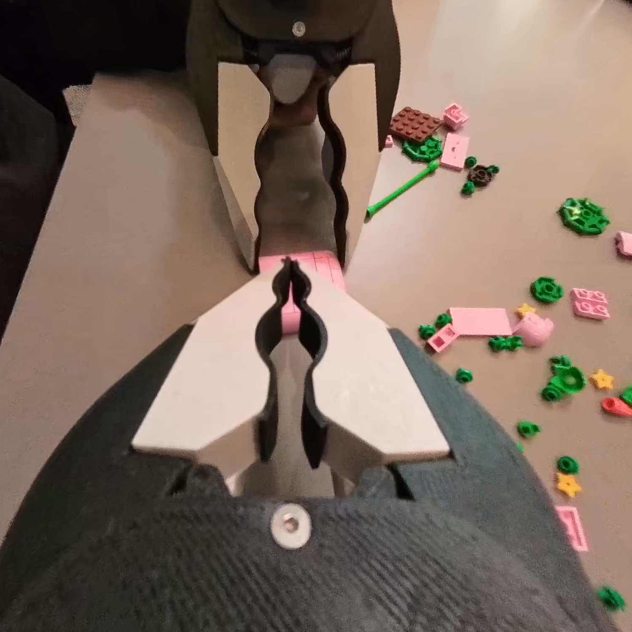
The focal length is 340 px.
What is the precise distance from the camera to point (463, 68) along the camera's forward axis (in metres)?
0.286

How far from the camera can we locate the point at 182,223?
0.206 metres

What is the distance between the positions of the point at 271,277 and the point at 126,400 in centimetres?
6.0

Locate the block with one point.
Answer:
[326,267]

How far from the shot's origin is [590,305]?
0.206m

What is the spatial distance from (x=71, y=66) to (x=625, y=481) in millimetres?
446

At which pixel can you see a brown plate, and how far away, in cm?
[415, 121], 24.9 cm

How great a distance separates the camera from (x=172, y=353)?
0.084 m

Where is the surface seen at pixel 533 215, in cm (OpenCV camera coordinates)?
(14.4, -6.9, 23.3)

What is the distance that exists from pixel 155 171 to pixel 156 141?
0.096ft

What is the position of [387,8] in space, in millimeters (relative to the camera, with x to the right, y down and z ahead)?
(32, -143, 149)

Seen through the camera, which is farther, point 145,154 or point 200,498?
point 145,154

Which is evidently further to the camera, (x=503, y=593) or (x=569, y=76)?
(x=569, y=76)

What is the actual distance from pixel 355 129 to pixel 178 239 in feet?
0.396

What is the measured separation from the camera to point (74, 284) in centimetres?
18.4

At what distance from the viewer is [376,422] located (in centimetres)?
7.2

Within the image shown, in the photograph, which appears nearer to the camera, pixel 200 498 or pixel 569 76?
pixel 200 498

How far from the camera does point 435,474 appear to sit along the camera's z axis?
0.064 m

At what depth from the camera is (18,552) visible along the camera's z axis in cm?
5.0
